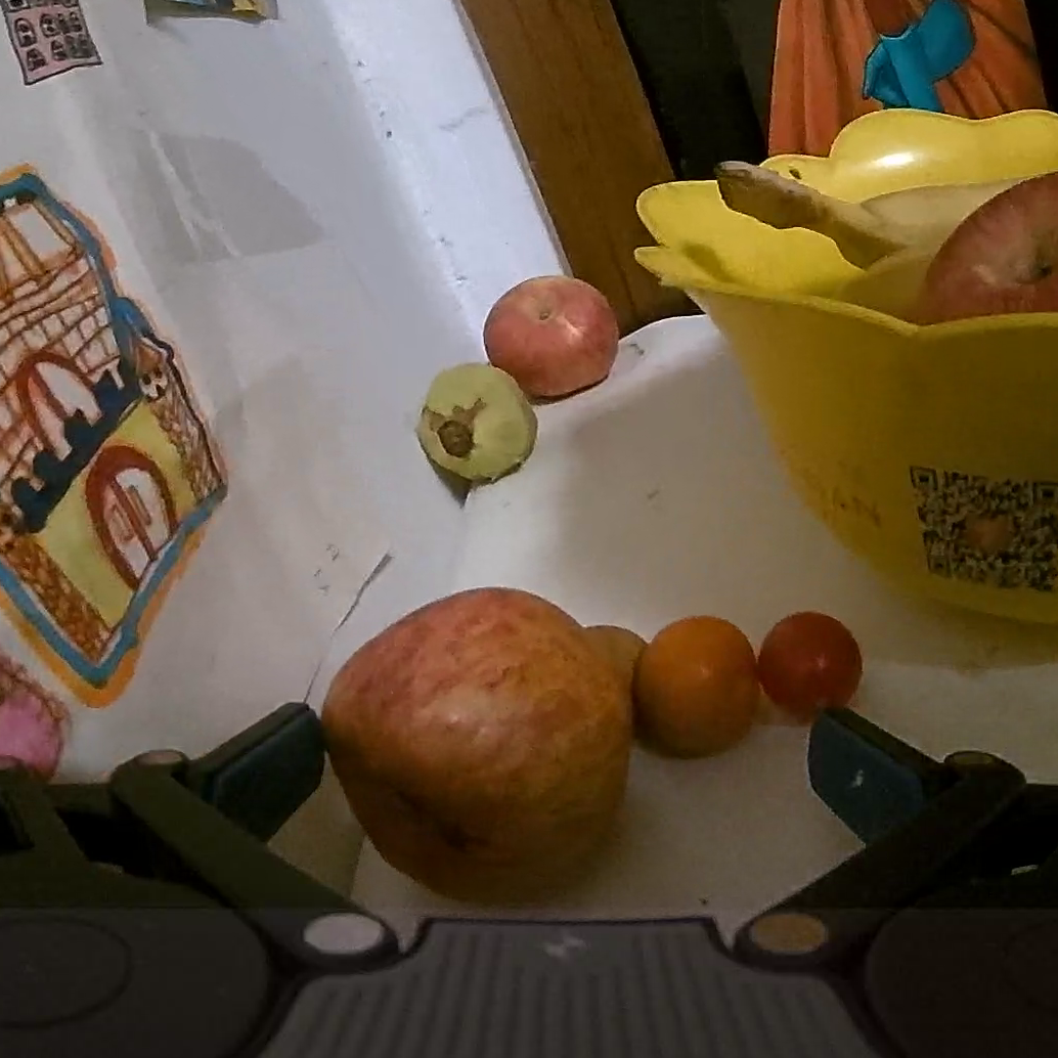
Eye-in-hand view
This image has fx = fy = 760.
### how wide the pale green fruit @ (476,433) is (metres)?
0.051 m

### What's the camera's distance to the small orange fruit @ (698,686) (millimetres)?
162 mm

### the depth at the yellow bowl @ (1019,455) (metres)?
0.109 m

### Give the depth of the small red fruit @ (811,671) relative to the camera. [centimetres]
16.1 cm

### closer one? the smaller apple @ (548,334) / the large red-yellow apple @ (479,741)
The large red-yellow apple

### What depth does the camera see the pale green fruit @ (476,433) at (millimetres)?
311 mm

